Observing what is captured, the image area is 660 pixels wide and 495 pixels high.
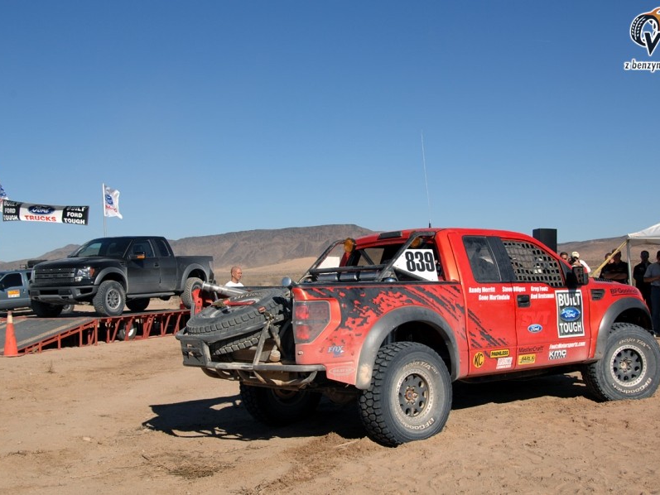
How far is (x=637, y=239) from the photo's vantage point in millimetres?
14994

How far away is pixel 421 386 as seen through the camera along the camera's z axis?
244 inches

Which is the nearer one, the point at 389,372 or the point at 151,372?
the point at 389,372

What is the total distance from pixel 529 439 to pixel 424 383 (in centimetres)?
106

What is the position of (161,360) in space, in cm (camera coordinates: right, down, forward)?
(-330, 221, 1348)

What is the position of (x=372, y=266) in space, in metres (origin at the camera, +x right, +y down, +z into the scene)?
(0.42, 0.19, 6.83)

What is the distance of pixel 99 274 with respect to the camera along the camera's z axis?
14.9 meters

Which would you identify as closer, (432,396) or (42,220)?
(432,396)

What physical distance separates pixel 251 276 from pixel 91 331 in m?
49.0

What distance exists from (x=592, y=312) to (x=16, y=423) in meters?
6.66

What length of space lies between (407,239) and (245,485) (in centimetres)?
306

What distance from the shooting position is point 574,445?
5893mm

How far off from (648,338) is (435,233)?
304cm

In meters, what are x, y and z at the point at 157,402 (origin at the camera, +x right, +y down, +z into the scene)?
(-2.27, 2.05, 9.09)

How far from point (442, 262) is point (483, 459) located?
1.99 m

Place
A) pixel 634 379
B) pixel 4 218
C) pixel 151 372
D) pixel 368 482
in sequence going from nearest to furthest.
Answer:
pixel 368 482
pixel 634 379
pixel 151 372
pixel 4 218

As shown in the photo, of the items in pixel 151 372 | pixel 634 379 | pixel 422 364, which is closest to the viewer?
pixel 422 364

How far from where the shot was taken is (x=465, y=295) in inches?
261

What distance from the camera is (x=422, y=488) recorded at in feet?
16.0

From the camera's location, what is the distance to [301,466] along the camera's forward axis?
18.6 feet

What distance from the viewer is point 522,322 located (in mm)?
7011

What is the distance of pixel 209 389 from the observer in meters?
9.91
